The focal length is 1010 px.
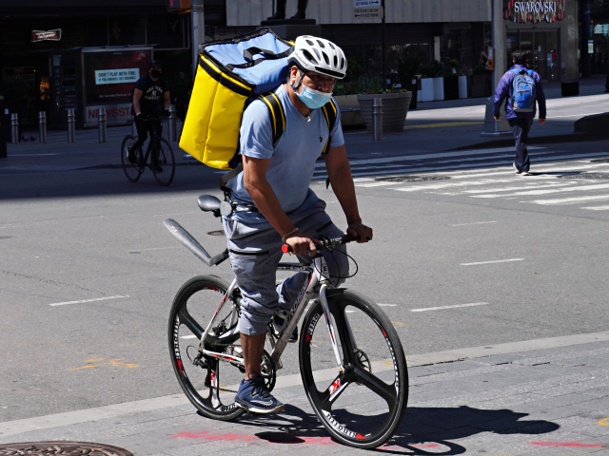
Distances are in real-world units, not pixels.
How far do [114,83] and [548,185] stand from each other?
21860mm

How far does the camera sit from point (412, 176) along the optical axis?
17.3 metres

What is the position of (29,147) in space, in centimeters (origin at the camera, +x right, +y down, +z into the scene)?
(-720, -210, 2620)

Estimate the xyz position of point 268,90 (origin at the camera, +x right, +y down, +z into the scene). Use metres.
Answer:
(-0.16, -0.63, 4.61)

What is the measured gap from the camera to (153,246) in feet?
35.1

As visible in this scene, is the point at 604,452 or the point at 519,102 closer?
the point at 604,452

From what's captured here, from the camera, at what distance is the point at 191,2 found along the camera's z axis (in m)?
23.8

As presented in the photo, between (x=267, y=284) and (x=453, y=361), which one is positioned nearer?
(x=267, y=284)

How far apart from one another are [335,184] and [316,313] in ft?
2.17

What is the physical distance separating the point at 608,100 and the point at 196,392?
33.5 m

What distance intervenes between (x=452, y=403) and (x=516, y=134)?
11.9 metres

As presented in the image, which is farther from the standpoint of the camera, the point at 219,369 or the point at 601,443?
the point at 219,369

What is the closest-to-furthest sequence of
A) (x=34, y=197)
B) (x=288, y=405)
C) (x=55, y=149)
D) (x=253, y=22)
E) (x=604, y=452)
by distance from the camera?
(x=604, y=452) < (x=288, y=405) < (x=34, y=197) < (x=55, y=149) < (x=253, y=22)

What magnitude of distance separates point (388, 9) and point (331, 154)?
143 ft

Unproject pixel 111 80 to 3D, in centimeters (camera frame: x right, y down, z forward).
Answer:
(-654, -502, 3409)

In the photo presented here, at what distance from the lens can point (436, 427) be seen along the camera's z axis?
467cm

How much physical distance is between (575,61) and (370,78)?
32451 mm

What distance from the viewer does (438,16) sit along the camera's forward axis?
49.3m

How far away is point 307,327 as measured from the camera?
463cm

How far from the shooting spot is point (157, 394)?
557cm

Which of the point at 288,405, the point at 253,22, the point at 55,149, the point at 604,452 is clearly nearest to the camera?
the point at 604,452

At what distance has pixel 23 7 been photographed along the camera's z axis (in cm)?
3471

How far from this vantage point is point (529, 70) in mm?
16807
